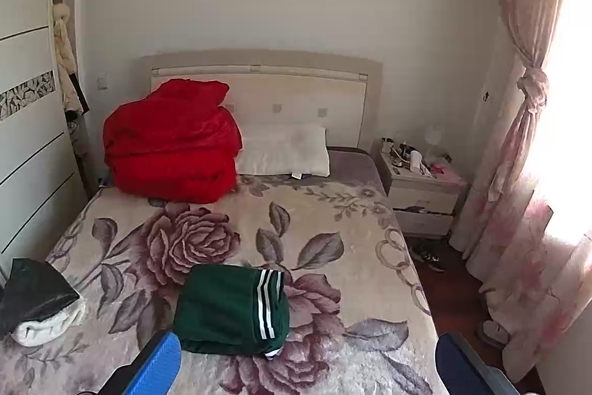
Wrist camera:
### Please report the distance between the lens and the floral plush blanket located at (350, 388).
29.1 inches.

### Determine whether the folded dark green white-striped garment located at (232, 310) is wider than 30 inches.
No.

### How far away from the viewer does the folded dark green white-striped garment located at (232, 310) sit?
31.5 inches.

